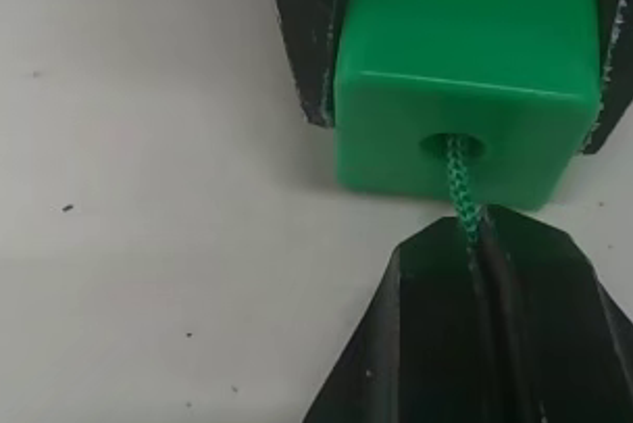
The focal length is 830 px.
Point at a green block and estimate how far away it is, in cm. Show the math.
Position in the image: (471, 30)
Opposite edges: (345, 31), (597, 58)
Size in the image = sqrt((597 - 345)^2 + (58 - 31)^2) = 253 px
True size ≈ 2.6 cm
Distance = focal length * true size / size in the image = 830 * 2.6 / 253 = 8.5 cm
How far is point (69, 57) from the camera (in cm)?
11.3
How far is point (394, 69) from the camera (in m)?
0.08
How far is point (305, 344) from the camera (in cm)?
9.5
